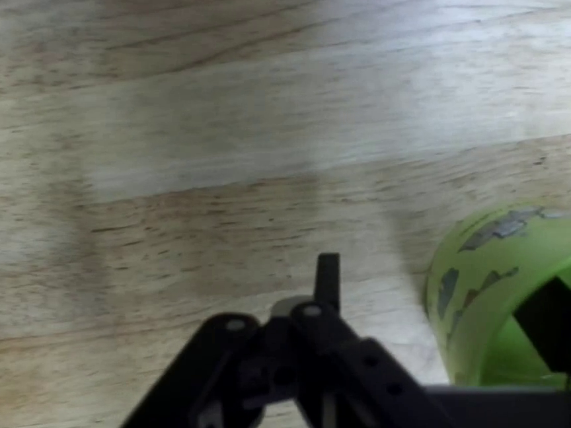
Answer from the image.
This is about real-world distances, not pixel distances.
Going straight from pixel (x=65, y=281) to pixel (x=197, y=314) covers 6.3 cm.
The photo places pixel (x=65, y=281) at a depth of 23.9 cm.
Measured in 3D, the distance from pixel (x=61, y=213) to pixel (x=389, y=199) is 14.9 cm.
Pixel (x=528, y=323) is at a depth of 14.5 cm.
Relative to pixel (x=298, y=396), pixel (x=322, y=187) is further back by 9.2 cm.
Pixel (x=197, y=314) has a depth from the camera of 23.0 cm.
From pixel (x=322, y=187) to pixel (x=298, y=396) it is 10.9 cm.
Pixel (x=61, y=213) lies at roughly 23.5 cm from the camera.
